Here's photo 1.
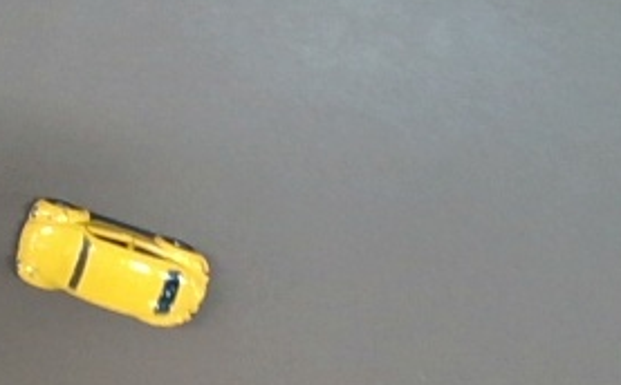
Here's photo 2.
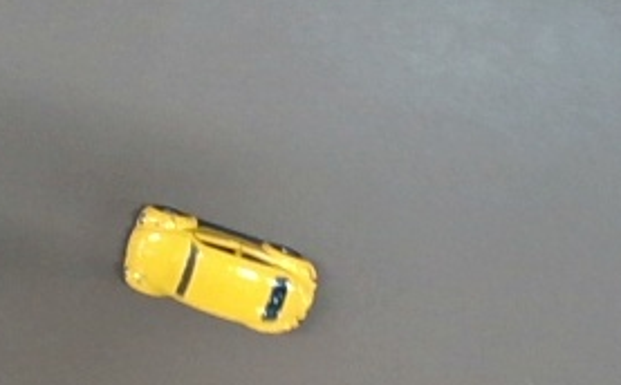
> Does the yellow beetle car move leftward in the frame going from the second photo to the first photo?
Yes.
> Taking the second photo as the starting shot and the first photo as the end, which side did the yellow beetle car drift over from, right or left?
Right.
